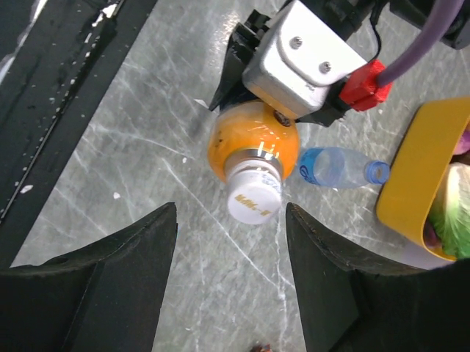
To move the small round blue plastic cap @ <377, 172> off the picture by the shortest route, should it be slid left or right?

Right.

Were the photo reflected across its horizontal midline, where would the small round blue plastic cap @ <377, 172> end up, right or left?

Right.

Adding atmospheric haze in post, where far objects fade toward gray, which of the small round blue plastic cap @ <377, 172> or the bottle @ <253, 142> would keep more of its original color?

The bottle.

